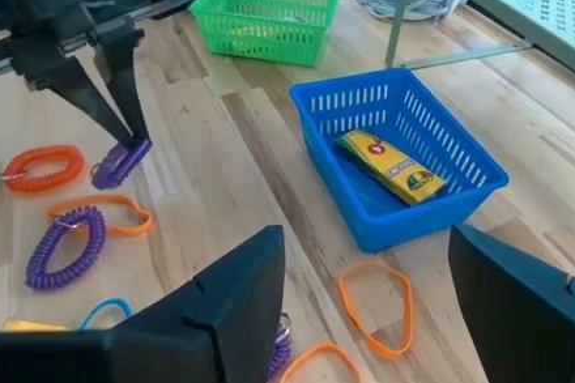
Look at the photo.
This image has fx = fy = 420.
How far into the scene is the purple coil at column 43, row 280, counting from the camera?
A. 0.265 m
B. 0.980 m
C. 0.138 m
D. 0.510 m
A.
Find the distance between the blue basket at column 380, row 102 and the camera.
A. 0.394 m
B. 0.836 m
A.
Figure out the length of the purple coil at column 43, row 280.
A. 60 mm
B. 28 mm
A.
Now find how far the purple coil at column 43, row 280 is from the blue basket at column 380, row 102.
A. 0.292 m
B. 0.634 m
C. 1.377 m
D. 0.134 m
A.
